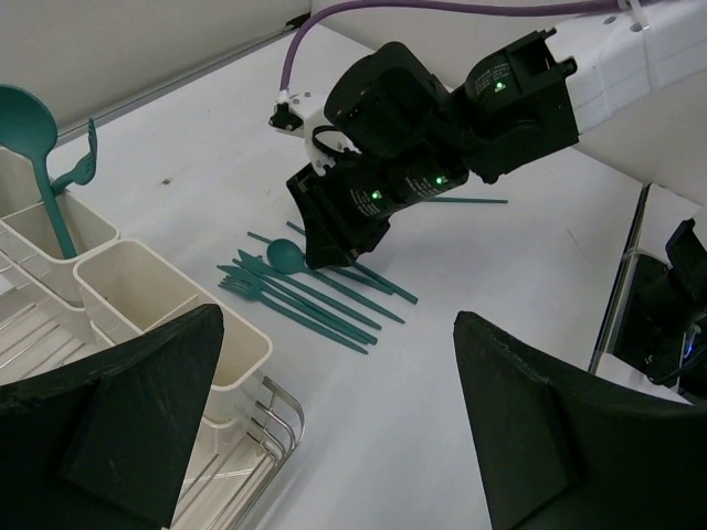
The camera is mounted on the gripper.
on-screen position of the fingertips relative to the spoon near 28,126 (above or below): below
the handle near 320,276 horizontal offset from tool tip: left by 1.3 in
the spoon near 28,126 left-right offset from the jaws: left by 7.9 in
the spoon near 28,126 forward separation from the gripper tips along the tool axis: 6.2 in
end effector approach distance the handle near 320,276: 9.0 in
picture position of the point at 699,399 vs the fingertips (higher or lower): lower
